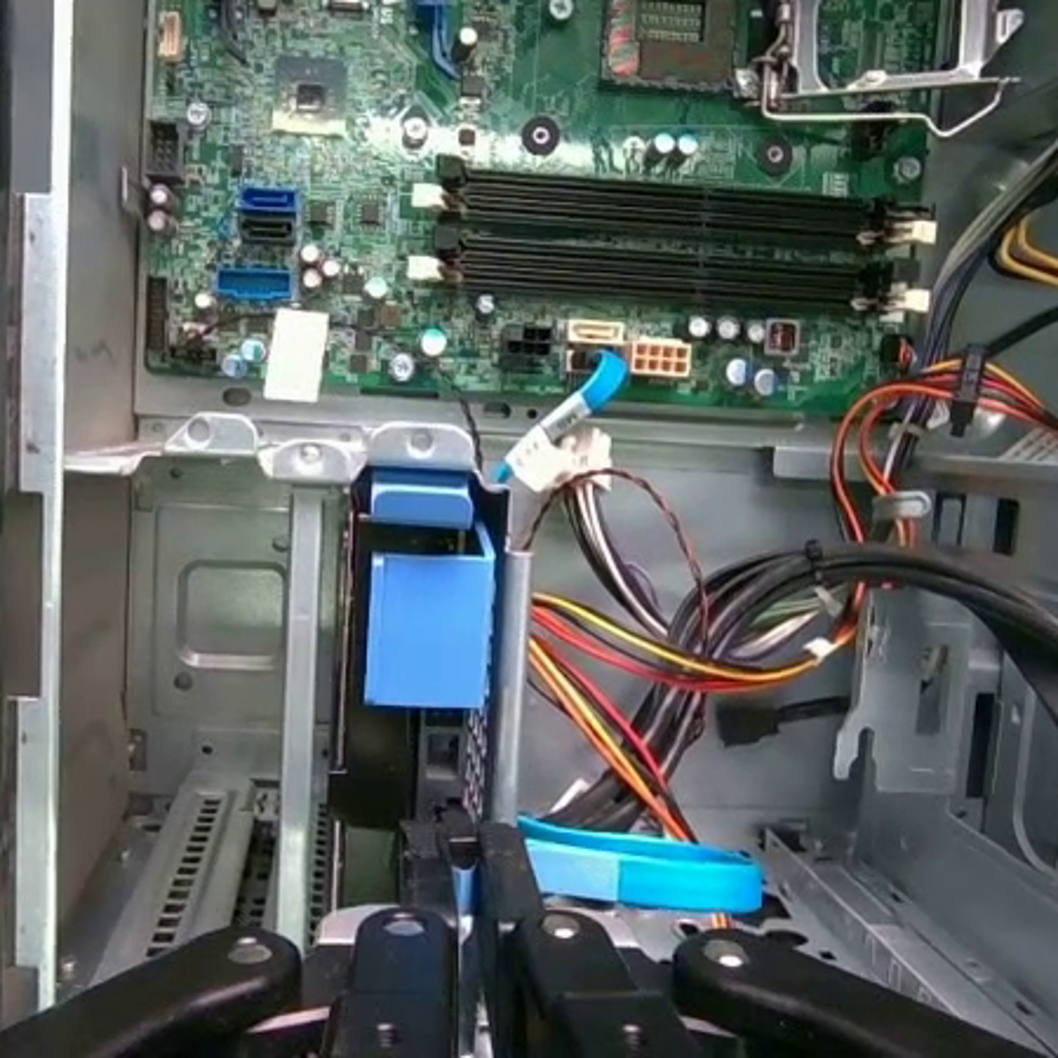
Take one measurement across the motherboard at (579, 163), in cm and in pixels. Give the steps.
Actual span ≈ 24.2 cm
Edges: (147, 148), (920, 176)
Apparent span = √((920 − 147)² + (176 − 148)²) = 774 px
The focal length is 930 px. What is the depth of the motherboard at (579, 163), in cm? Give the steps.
Distance = focal length × actual span ÷ apparent span = 930 × 24.2 ÷ 774 = 29.1 cm
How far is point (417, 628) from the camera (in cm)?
15.7
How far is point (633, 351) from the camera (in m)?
0.285
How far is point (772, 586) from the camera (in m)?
0.268
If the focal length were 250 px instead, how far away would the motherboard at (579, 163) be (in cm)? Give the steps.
Distance = focal length × actual span ÷ apparent span = 250 × 24.2 ÷ 774 = 7.8 cm
